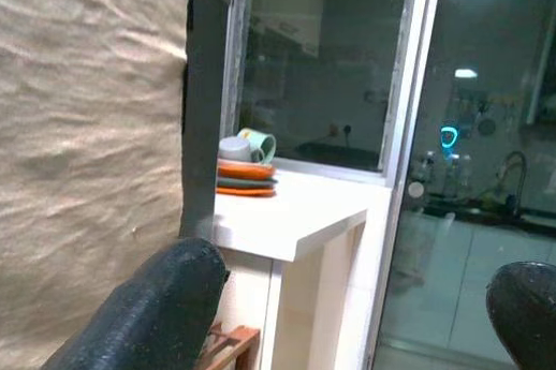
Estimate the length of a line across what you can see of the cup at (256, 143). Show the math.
Physical size ≈ 6.5 cm
Edge pixels: (252, 159), (260, 132)
Size in pixels = √((260 − 252)² + (159 − 132)²) = 28 px
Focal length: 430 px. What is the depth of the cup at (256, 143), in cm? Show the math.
Distance from the camera = focal length × physical size / size in pixels = 430 × 6.5 / 28 = 99.8 cm
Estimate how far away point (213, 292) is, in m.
0.09
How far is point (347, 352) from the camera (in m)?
1.14
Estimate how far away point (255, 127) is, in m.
1.16
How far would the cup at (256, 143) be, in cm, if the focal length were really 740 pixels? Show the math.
Distance from the camera = focal length × physical size / size in pixels = 740 × 6.5 / 28 = 171.8 cm
